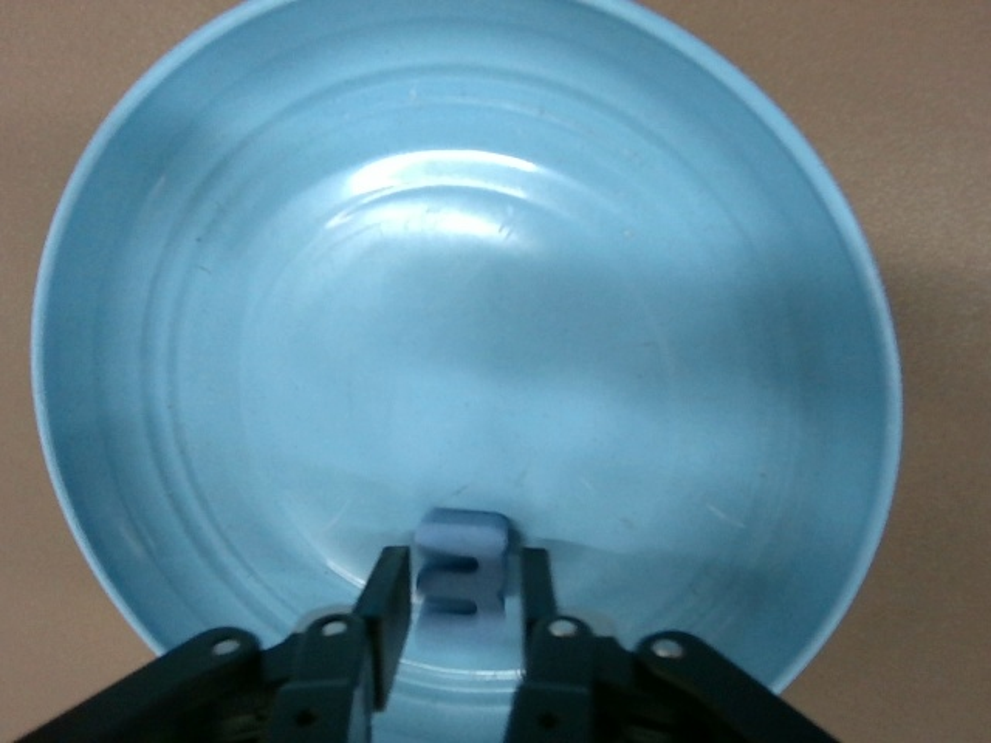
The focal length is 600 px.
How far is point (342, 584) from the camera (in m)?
0.172
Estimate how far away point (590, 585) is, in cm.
16.2
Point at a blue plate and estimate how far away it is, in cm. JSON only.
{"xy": [394, 259], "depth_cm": 14.8}
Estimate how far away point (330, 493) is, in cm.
16.5
